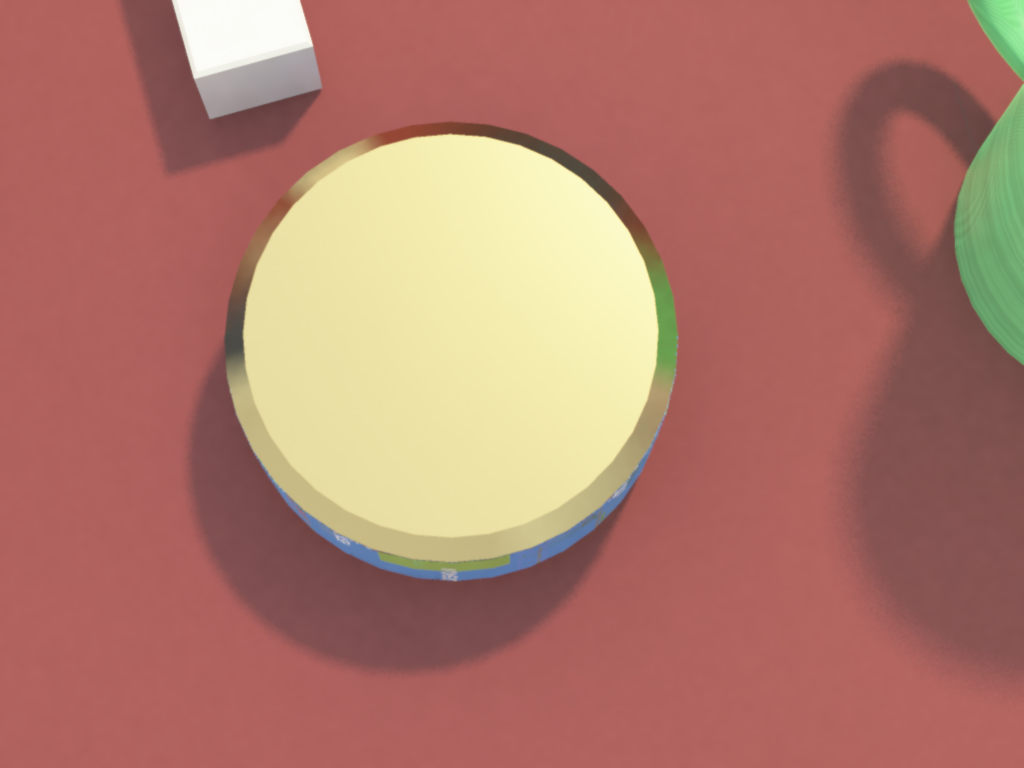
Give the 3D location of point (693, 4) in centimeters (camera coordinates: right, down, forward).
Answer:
(3.8, -8.0, 45.1)

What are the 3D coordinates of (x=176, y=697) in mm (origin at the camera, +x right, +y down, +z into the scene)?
(-65, 61, 419)

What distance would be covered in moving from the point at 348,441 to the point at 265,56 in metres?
0.08

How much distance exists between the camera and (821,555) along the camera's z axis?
42.6 centimetres

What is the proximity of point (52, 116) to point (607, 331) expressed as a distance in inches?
5.11

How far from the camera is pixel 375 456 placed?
39.4cm

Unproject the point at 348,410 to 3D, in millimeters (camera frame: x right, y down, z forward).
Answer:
(-30, 5, 396)

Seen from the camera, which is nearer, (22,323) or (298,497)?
(298,497)

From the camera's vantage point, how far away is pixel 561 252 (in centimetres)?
40.2

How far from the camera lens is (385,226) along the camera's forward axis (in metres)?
0.40

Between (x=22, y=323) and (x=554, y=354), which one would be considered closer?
(x=554, y=354)

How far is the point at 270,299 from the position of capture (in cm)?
40.0

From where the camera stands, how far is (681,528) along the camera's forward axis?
1.400ft

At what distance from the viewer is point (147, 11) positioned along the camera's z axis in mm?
450

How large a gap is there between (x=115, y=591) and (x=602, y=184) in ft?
0.41

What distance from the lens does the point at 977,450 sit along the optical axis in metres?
0.43

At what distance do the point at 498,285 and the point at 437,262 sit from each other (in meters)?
0.01

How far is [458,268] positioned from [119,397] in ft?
0.26

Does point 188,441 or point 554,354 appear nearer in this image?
point 554,354

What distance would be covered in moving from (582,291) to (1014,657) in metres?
0.11

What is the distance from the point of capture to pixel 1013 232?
397 millimetres
